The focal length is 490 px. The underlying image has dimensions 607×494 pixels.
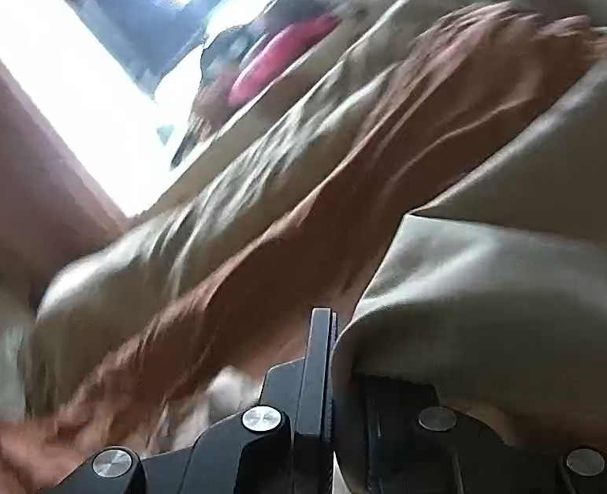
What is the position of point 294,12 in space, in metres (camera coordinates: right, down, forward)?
(-0.040, -0.757, 1.458)

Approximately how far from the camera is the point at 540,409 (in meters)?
0.083

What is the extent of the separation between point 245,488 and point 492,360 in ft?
0.168

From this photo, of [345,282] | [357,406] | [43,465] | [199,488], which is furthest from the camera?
[43,465]

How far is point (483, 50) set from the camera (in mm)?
537

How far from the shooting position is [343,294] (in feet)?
1.850

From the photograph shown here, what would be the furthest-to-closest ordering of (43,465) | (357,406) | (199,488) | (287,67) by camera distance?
(287,67) > (43,465) > (357,406) > (199,488)

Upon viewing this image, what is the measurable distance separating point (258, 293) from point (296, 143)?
0.338 m

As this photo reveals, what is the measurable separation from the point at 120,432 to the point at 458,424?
0.804m

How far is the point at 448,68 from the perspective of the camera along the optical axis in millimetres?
558

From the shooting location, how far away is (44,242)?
155.2 cm

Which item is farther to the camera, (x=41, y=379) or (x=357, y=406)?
(x=41, y=379)

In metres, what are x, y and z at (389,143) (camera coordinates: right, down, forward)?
(0.105, -0.126, 0.581)

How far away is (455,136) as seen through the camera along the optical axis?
51.4 centimetres

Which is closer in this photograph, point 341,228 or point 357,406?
point 357,406

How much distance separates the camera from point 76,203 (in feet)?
4.934

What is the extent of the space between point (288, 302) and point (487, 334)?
0.550 meters

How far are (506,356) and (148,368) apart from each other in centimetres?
73.8

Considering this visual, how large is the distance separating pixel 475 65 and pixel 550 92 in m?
0.108

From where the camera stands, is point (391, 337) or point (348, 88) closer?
point (391, 337)

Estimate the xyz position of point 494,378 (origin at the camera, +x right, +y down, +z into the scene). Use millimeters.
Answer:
(36, 26, 87)

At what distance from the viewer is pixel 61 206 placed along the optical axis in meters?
1.508

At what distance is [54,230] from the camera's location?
153.8 cm
